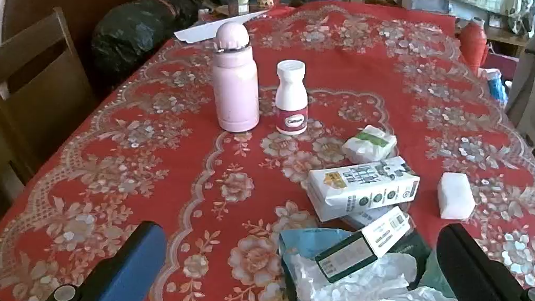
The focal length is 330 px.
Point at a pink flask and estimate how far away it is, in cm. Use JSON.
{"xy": [235, 81], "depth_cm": 45.1}
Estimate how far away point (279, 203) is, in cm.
38.5
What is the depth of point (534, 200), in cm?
38.1
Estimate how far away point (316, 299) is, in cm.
23.2
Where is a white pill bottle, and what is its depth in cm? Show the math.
Pixel: (291, 105)
Edge pixels: (290, 135), (292, 59)
Span in pixels = √((292 - 290)² + (135 - 59)²) = 76 px
Real span ≈ 11.4 cm
Depth = focal length × real span / span in pixels = 330 × 11.4 / 76 = 49.5 cm
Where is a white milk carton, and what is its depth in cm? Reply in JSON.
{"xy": [362, 187], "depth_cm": 32.7}
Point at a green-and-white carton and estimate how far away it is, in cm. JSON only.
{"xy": [364, 240], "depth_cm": 22.8}
